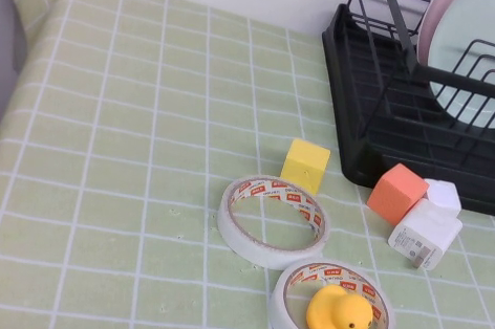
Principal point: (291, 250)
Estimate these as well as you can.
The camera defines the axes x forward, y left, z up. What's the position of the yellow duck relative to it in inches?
(17.5, -1.3, -1.8)
